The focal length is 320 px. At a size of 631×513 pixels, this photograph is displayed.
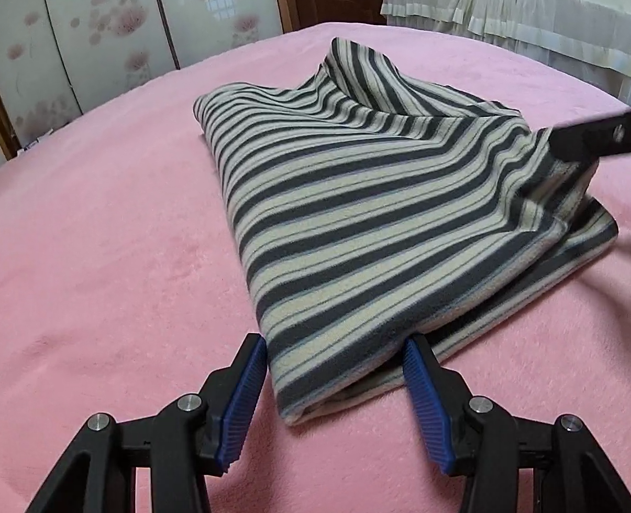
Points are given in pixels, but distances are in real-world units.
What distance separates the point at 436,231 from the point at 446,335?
5.7cm

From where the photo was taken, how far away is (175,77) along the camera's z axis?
0.934 m

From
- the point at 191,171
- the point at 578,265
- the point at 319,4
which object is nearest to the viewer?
the point at 578,265

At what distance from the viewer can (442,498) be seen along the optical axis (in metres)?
0.086

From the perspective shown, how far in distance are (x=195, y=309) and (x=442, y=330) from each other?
132mm

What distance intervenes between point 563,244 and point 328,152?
6.41 inches

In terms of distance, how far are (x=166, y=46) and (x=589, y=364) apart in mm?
2095

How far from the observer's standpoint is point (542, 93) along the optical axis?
331mm

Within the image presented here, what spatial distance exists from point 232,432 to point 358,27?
1206 mm

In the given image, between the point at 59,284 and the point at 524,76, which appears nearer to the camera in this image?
the point at 59,284

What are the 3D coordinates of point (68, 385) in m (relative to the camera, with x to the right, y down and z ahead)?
(-0.159, 0.080, 0.148)

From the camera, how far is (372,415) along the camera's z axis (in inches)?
4.57

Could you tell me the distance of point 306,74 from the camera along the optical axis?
20.42 inches

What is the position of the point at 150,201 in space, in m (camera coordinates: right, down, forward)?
(-0.157, -0.052, 0.274)

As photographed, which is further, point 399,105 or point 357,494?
point 399,105

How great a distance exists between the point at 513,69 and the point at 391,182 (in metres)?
0.457

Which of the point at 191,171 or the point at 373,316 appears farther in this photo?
the point at 191,171

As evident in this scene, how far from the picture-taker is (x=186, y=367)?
14.9cm

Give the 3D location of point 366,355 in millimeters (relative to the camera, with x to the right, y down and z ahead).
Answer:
(19, 36, 114)

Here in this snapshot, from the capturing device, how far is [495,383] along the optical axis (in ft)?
0.378

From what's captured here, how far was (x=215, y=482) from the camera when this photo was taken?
0.342 ft

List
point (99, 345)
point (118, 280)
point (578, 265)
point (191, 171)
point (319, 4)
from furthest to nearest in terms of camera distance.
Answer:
point (319, 4)
point (191, 171)
point (118, 280)
point (99, 345)
point (578, 265)

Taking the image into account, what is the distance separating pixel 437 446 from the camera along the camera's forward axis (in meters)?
0.069
